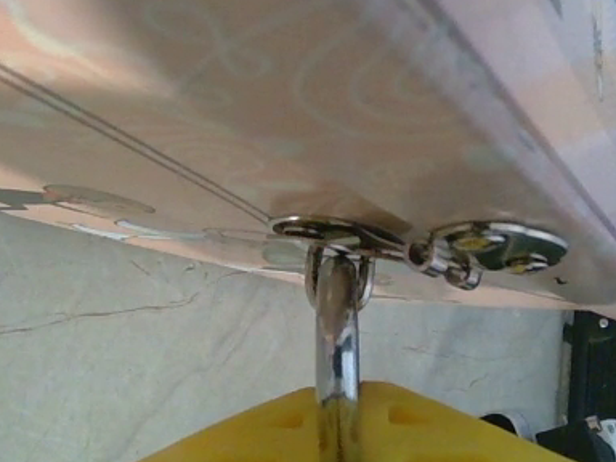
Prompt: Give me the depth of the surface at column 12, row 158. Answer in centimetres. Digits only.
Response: 8.0

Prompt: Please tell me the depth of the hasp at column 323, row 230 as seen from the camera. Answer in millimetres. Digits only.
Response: 87

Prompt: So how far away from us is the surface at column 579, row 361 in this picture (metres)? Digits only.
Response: 0.453

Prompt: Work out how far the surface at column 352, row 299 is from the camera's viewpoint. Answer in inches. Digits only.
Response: 3.3

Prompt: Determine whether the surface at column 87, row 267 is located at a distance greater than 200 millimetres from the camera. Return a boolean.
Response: false

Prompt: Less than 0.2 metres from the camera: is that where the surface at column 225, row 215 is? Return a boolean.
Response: true

